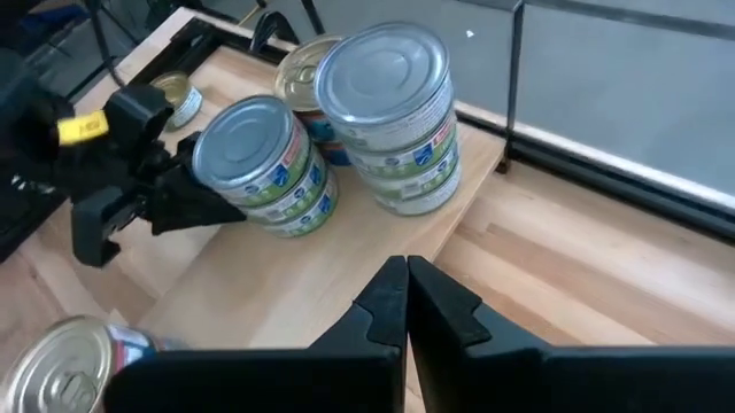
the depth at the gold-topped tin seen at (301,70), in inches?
The gold-topped tin seen at (301,70) sits about 11.3 in away.
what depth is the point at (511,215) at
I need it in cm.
It's roughly 34.6 cm from the lens.
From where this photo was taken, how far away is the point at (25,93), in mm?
Estimated at 268 mm.
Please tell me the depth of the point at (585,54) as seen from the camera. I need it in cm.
It's about 145.1 cm away.
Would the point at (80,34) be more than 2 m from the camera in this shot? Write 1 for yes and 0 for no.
1
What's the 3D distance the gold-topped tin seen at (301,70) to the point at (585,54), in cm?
I'd say 154.1 cm.
